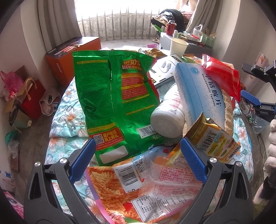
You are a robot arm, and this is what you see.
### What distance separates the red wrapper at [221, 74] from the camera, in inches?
5

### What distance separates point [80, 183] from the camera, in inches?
6

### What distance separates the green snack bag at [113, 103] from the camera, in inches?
8

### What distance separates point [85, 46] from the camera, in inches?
28

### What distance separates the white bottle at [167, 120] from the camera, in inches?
7

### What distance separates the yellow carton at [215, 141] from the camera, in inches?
4

